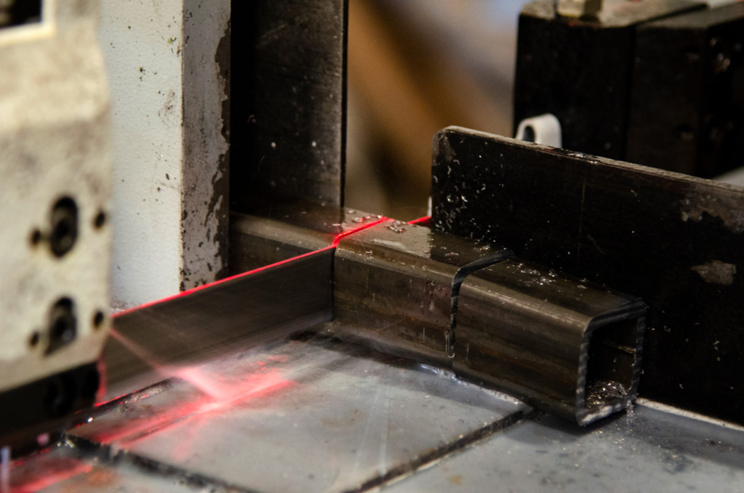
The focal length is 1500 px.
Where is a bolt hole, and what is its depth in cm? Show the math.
Position in the image: (63, 226)
Edge pixels: (60, 256), (67, 196)
Size in the image = sqrt((67 - 60)**2 + (256 - 196)**2) = 60 px
Actual size ~ 2.2 cm
Distance from the camera = focal length * actual size / size in the image = 1500 * 2.2 / 60 = 55.0 cm
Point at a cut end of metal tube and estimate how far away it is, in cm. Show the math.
Position in the image: (610, 366)
Edge pixels: (591, 421), (626, 312)
Size in the image = sqrt((626 - 591)**2 + (421 - 312)**2) = 114 px
Actual size ~ 6.0 cm
Distance from the camera = focal length * actual size / size in the image = 1500 * 6.0 / 114 = 78.9 cm
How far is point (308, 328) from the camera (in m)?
0.867
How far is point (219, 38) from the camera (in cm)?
87.4
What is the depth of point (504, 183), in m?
0.827
